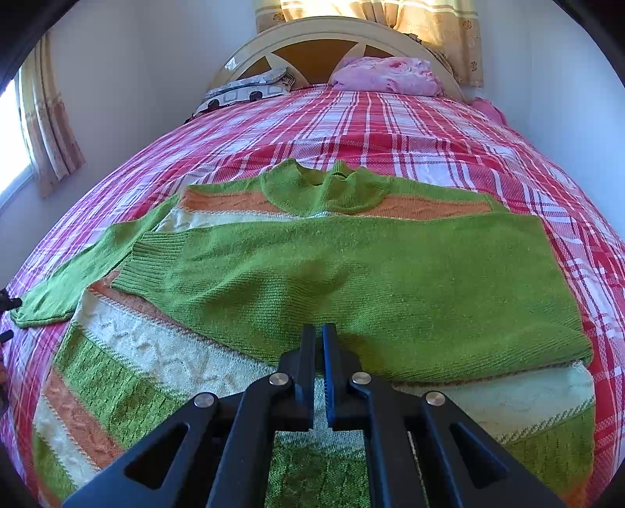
How far from the camera would you say the patterned pillow located at (250, 91) is, in meters? Leave out the unit. If it isn't there, say "unknown".
=> 1.067
Find a pink pillow. Give the pixel, then the depth in meters. If it isn't there, say "unknown".
=> (386, 76), 0.829 meters
Give the pixel coordinates of the green knitted sweater. If it isn't there, say "unknown".
=> (390, 281)
